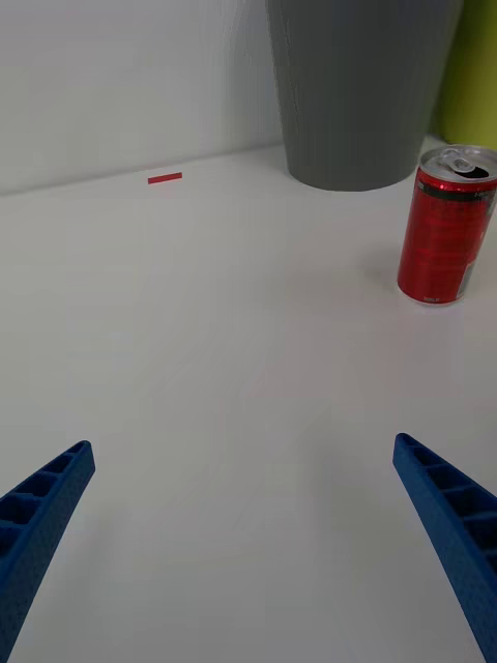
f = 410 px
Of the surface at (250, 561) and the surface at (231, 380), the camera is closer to the surface at (250, 561).
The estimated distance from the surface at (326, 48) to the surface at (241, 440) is thirty-five centimetres.
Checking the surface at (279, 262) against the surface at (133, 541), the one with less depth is the surface at (133, 541).
